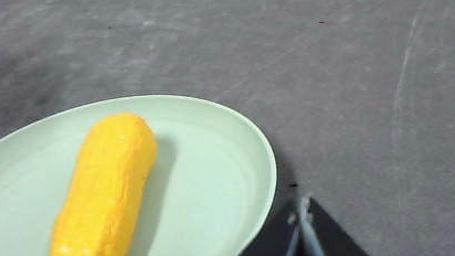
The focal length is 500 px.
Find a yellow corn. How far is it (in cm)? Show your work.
Position in the image: (92, 230)
Endpoints: (65, 200), (135, 223)
Size in the image = √((135 - 65)² + (223 - 200)²) = 74 px
Actual size ≈ 3.7 cm
Depth = focal length × actual size / size in the image = 500 × 3.7 / 74 = 25.0 cm
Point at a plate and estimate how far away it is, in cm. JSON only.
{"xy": [210, 188], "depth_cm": 30.9}
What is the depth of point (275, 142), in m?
0.350
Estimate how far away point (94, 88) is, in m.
0.430
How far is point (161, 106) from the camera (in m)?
0.360
